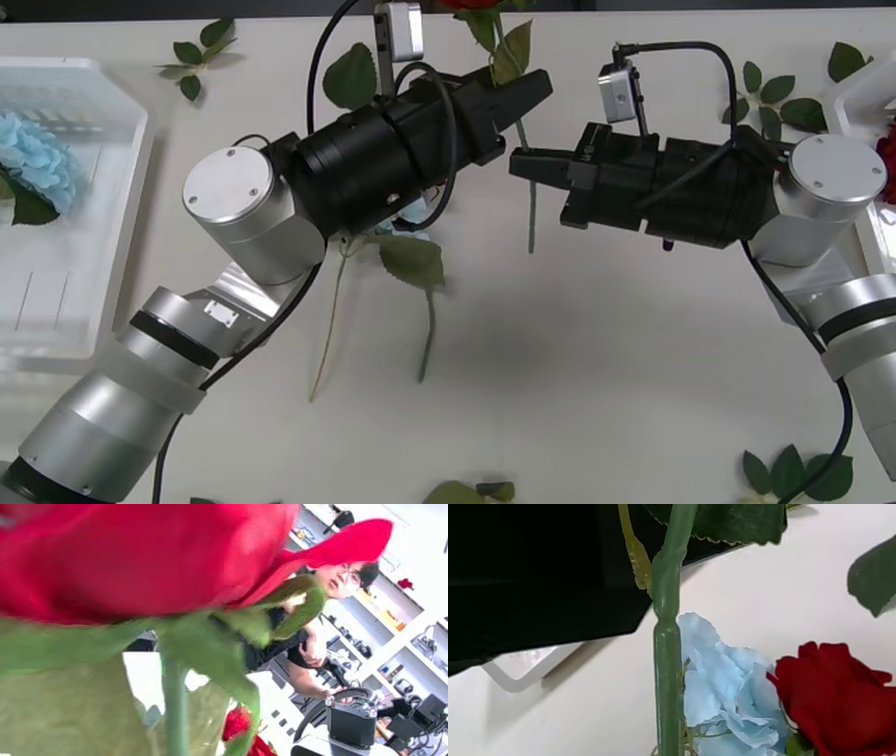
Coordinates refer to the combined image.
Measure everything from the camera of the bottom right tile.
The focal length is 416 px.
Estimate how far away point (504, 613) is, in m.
0.107
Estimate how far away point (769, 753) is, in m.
0.258
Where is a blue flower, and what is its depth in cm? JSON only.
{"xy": [730, 709], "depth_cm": 27.7}
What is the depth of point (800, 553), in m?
0.481
